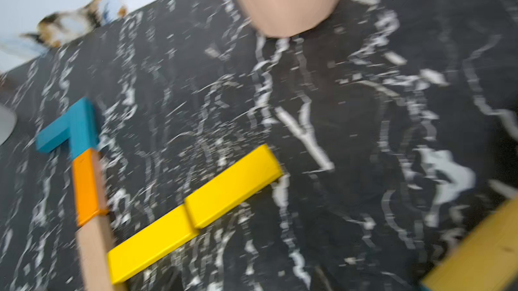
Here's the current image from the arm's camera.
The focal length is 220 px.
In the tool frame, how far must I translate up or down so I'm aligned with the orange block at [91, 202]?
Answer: 6.9 cm down.
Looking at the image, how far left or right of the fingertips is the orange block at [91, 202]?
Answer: 17.7 cm left.
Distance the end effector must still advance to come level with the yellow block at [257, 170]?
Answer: 10.5 cm.
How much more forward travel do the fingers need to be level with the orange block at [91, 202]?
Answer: 13.1 cm.
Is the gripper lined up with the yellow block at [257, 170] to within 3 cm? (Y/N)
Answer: Y.
